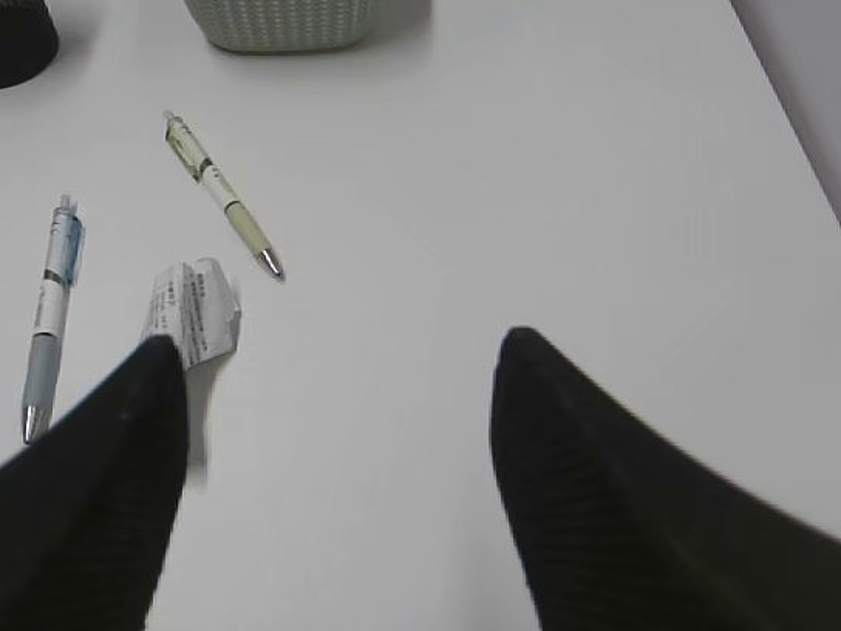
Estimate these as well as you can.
The gap between the jaw tips and the paper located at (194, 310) is about 0.25m.
Relative to my fingers, the beige pen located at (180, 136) is on my left.
In the gripper's forward direction, the gap from the tips to the beige pen measures 0.34m.
